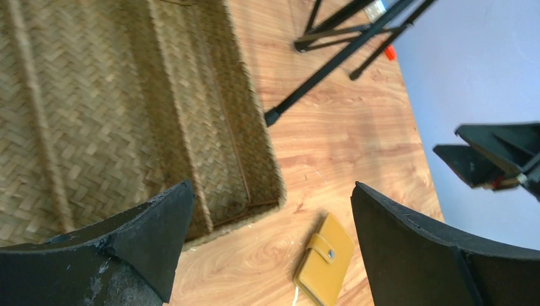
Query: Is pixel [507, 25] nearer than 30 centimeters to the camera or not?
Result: No.
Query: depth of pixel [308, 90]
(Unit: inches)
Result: 12.7 inches.
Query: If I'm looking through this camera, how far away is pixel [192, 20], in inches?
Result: 12.2 inches.
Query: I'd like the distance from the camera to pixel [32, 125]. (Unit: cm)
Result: 19.6 centimeters.
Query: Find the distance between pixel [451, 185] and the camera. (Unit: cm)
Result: 70.7 centimeters.
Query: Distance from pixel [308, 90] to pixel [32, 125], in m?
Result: 0.254 meters.
